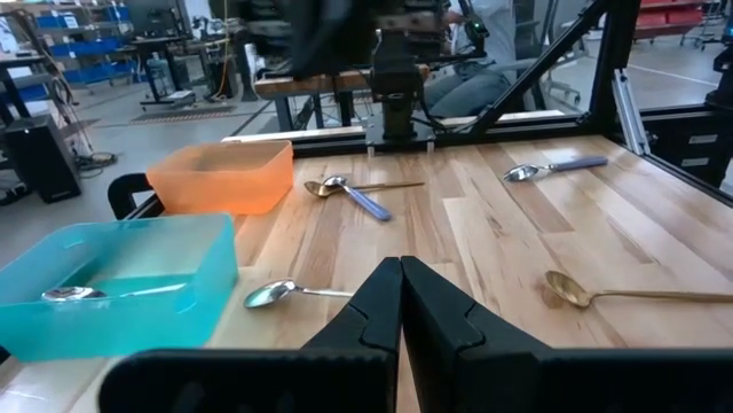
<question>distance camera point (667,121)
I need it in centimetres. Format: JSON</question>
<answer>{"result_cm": 63.9}</answer>
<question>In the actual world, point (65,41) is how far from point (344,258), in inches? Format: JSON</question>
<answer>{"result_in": 228.7}</answer>
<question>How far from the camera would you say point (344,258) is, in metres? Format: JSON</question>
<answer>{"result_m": 0.400}</answer>
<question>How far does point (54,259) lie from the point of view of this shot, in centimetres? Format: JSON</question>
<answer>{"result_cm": 36.5}</answer>
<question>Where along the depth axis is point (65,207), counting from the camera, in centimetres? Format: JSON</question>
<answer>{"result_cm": 279.2}</answer>
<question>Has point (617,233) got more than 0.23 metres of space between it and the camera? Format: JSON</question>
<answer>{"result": true}</answer>
